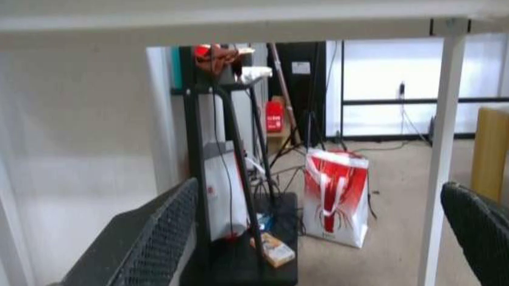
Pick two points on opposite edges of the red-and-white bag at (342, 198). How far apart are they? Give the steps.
Real span: about 28.8 cm
Edge pixels: (304, 197), (367, 199)
Span in the image = sqrt((367 - 304)^2 + (199 - 197)^2) = 63 px
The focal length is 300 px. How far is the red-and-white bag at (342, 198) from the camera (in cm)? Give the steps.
Distance = focal length * real span / span in the image = 300 * 28.8 / 63 = 137.1 cm
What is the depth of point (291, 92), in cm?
279.9
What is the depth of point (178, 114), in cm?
105.6
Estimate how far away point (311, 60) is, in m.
2.71
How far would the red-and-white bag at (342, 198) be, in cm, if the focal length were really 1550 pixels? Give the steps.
Distance = focal length * real span / span in the image = 1550 * 28.8 / 63 = 708.6 cm
